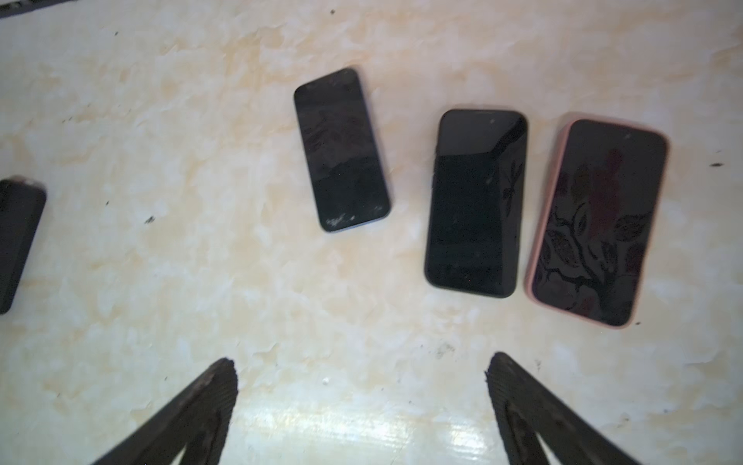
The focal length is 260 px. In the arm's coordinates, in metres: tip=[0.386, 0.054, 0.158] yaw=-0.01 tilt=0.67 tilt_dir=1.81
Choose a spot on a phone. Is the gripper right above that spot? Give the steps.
Phone: at (341, 148)
Going straight down, the gripper lands at: (387, 311)
Error right in the image ≈ -0.039 m
Error up in the image ≈ 0.143 m
Image right, in the arm's axes = (cos(yaw), sin(yaw)) = (cos(-0.01), sin(-0.01)) = (1.000, -0.010)
Image up, in the arm's axes = (-sin(yaw), cos(yaw)) = (0.010, 1.000)
Move = error right × image right + error up × image up = -0.039 × (1.000, -0.010) + 0.143 × (0.010, 1.000) = (-0.038, 0.143) m
Goal = tip + move = (0.386, 0.054) + (-0.038, 0.143) = (0.348, 0.197) m
Distance to move = √((-0.038)² + 0.143²) = 0.148 m
Lined up (within 0.02 m)? 0.148 ≥ 0.02, so no
